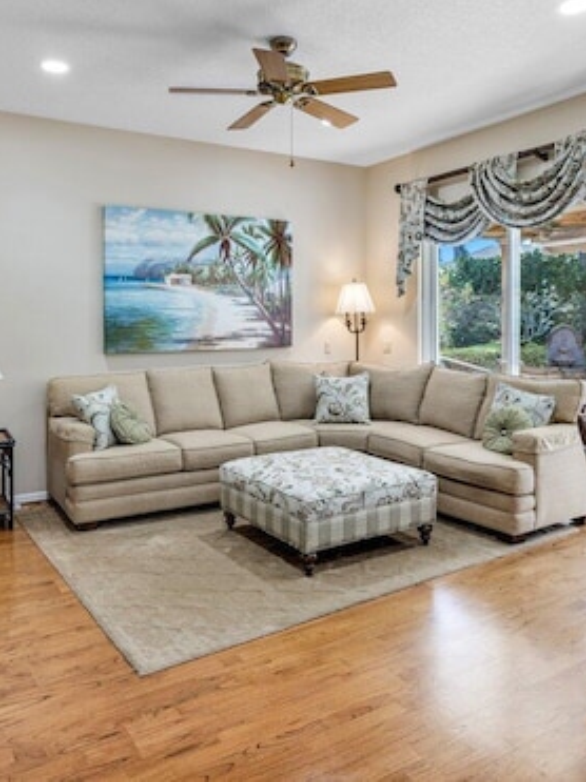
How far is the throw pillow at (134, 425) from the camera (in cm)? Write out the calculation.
Edges: (110, 427), (152, 428)
Actual size ≈ 28.5 cm
Apparent size = sqrt((152 - 110)^2 + (428 - 427)^2) = 42 px
Focal length ≈ 640 px
Distance from the camera = focal length * actual size / apparent size = 640 * 28.5 / 42 = 434.3 cm
